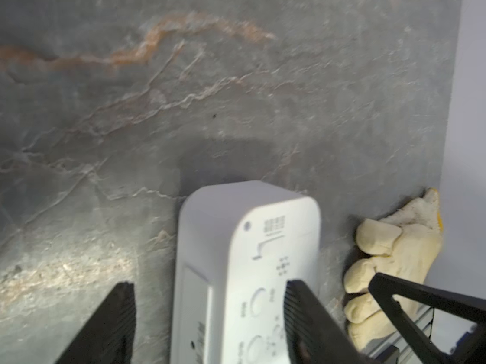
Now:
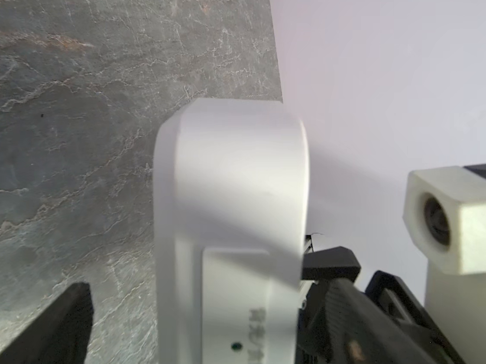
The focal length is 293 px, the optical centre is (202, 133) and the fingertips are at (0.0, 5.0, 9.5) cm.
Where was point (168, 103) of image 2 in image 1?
[332, 115]
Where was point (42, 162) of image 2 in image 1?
[205, 170]
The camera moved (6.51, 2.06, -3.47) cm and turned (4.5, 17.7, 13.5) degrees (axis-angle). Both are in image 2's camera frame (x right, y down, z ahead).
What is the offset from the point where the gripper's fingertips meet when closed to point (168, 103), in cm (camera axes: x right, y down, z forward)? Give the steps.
In image 1: (332, 115)
Lens distortion: small
Corrected for the turn = (332, 115) rotated by (-4.5, -17.7, -13.5) degrees = (230, 121)
Disparity in x = 230 - 168 = 62 px
Pixels from centre = 230 - 202 = 28 px
Depth = (focal length * move right - pixels from centre * move ahead) / disparity = (293 * 6.51 - 28 * (-3.47)) / 62 = (1907.43 - (-97.16)) / 62 = 2004.59 / 62 = 32.3 cm
Right of the camera = (x - centre x) * depth / focal length = (168 - 202) * 32.3 / 293 = -3.7 cm
Down from the camera = (y - centre y) * depth / focal length = (103 - 133) * 32.3 / 293 = -3.3 cm
From the fingertips = (right, down, depth) - fingertips = (-3.7, -3.3, 32.3) - (0.0, 5.0, 9.5) = (-3.7, -8.3, 22.8) cm
Would closing now pinch that exact spot? no
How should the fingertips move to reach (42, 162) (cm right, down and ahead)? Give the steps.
In image 1: (205, 170)
Lens distortion: small
Corrected for the turn = (205, 170) rotated by (-4.5, -17.7, -13.5) degrees = (124, 205)
Disparity in x = 124 - 42 = 82 px
Pixels from centre = 124 - 202 = -78 px
Depth = (focal length * move right - pixels from centre * move ahead) / disparity = (293 * 6.51 - (-78) * (-3.47)) / 82 = (1907.43 - 270.66) / 82 = 1636.77 / 82 = 20.0 cm
Right of the camera = (x - centre x) * depth / focal length = (42 - 202) * 20.0 / 293 = -10.9 cm
Down from the camera = (y - centre y) * depth / focal length = (162 - 133) * 20.0 / 293 = 2.0 cm
From the fingertips = (right, down, depth) - fingertips = (-10.9, 2.0, 20.0) - (0.0, 5.0, 9.5) = (-10.9, -3.0, 10.5) cm
Would closing now pinch that exact spot? no
